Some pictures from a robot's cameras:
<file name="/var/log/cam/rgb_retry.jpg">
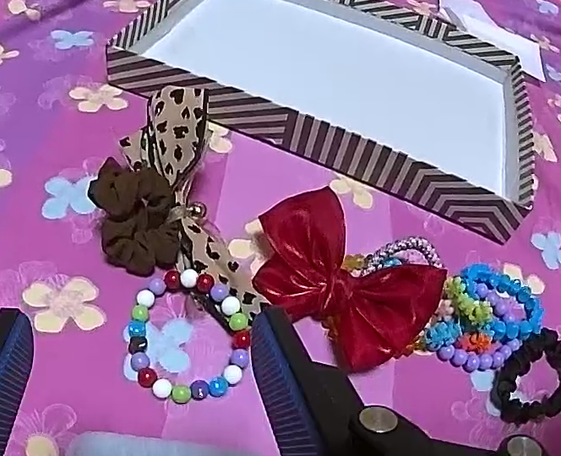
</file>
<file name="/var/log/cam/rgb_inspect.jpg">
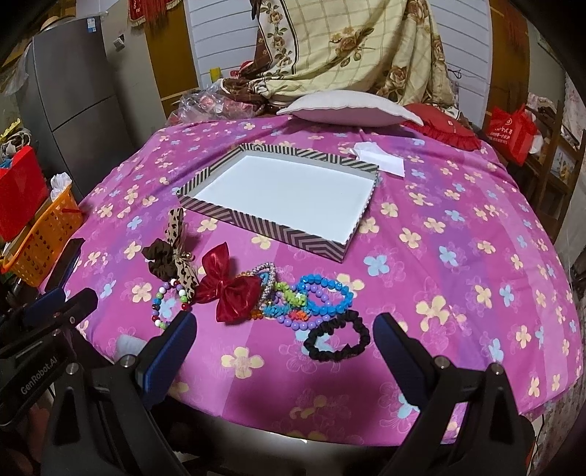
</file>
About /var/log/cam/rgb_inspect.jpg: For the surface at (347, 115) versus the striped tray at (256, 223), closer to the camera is the striped tray at (256, 223).
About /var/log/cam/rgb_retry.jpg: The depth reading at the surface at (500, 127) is 44.5 centimetres.
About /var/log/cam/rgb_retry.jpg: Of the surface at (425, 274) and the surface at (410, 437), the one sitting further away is the surface at (425, 274).
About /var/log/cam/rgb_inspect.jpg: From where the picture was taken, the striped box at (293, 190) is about 40.4 centimetres away.
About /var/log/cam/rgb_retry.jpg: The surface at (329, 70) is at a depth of 44.3 centimetres.
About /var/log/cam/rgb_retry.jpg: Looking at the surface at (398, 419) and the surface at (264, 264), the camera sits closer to the surface at (398, 419).
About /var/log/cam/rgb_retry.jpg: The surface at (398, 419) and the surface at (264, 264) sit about 21.2 centimetres from each other.
